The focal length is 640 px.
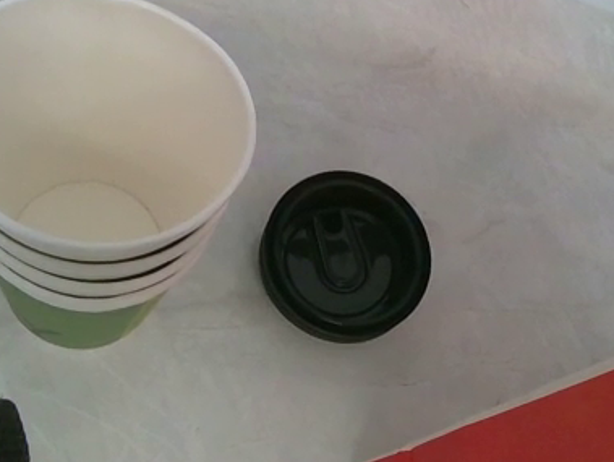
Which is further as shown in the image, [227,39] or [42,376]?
[227,39]

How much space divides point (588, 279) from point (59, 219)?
33.6 cm

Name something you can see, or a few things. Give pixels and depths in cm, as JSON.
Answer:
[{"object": "takeout coffee", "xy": [91, 132], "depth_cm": 24.5}]

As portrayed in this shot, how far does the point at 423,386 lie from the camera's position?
1.154ft

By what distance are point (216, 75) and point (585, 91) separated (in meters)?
0.407

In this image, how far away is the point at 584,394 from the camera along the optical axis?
0.189m

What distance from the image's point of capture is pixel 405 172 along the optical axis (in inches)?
16.20

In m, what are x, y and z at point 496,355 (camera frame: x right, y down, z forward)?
(0.112, 0.074, 0.376)

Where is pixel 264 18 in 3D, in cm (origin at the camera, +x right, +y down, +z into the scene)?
(-2.8, -14.4, 42.7)

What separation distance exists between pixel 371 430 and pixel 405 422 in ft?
0.068

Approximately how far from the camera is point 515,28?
515mm

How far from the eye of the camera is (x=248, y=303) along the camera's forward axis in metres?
0.338

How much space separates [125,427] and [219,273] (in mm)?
88

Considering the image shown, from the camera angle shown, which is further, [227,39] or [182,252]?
[227,39]

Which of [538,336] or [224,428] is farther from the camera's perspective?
[538,336]

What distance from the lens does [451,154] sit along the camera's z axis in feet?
1.414

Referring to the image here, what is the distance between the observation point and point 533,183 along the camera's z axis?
445mm

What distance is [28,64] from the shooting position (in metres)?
0.197
